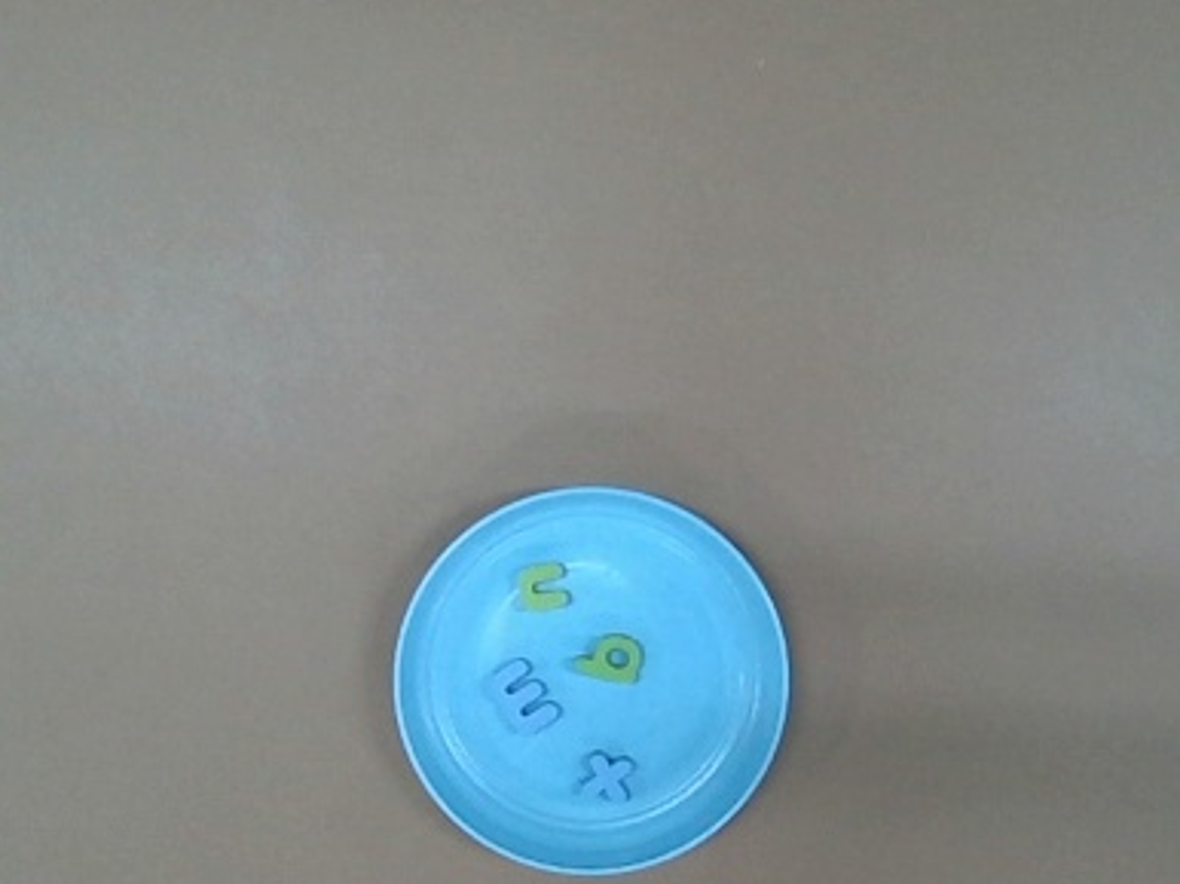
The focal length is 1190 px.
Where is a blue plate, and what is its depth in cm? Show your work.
Location: (591, 646)
Endpoints: (395, 680), (787, 680)
Size in pixels = 787 - 395 = 392 px
Real size ≈ 19.9 cm
Distance from the camera = focal length · real size / size in pixels = 1190 · 19.9 / 392 = 60.4 cm
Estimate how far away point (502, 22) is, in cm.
59.0
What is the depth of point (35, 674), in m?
0.62
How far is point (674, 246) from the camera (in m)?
0.60
